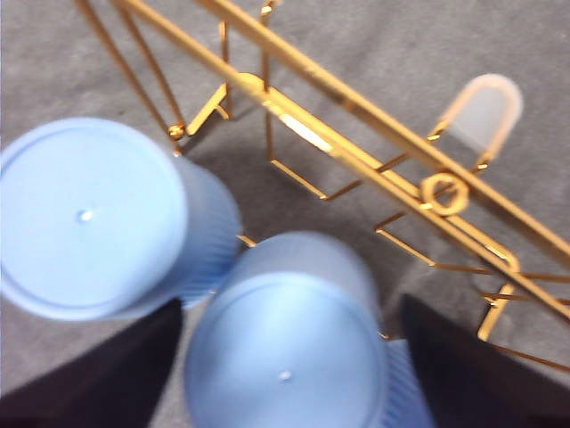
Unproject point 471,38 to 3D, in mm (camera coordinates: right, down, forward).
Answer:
(125, -121, 281)

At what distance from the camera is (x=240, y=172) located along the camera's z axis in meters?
0.26

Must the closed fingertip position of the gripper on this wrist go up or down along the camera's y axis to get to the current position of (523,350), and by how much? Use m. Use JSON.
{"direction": "down", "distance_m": 0.058}

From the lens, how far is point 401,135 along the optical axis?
0.301 ft

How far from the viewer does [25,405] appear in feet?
0.23

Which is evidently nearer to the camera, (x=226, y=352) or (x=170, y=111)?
(x=226, y=352)

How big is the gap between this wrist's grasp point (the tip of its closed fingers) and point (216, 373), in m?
0.03

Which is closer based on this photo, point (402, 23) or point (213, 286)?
point (213, 286)

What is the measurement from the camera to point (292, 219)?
26.0 centimetres

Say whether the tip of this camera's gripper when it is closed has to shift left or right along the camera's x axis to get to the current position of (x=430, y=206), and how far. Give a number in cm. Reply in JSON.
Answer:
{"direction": "right", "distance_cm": 2.9}

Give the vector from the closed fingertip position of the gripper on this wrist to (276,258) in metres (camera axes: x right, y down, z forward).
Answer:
(-0.006, -0.015, 0.003)

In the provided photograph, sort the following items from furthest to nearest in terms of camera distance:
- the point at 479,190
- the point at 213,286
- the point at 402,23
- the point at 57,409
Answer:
1. the point at 402,23
2. the point at 213,286
3. the point at 479,190
4. the point at 57,409

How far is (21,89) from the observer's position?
0.26 meters

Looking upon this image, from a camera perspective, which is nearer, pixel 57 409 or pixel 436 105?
pixel 57 409

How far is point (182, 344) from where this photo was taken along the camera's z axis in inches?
9.66

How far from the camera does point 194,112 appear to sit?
10.43 inches

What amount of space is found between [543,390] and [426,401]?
0.04 metres

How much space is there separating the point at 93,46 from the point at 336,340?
25.6 cm

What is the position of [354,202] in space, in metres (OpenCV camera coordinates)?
(0.041, -0.006, 0.263)

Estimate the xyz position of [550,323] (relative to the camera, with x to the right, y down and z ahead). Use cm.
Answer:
(16.7, 7.1, 26.0)

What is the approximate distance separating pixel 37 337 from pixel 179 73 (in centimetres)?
18.7

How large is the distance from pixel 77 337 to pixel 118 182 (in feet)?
0.58

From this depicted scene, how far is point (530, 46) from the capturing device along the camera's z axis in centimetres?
28.3

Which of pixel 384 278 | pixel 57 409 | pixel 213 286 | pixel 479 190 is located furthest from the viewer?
pixel 384 278

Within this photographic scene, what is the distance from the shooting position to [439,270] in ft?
0.85

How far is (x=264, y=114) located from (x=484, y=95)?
0.17 meters

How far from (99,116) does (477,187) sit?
245mm
